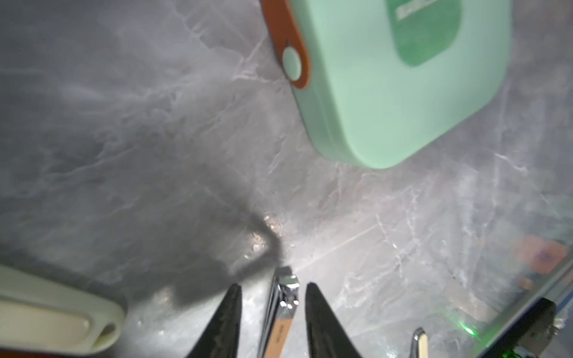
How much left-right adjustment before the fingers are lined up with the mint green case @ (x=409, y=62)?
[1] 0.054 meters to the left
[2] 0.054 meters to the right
[2]

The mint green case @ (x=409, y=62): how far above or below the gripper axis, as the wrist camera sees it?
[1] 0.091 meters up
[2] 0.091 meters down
[1]

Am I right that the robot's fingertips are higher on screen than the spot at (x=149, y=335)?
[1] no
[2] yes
[2]

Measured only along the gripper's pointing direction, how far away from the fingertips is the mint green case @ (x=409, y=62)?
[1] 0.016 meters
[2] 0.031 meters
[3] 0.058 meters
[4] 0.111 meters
[2]

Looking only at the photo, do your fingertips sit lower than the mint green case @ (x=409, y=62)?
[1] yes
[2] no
[1]

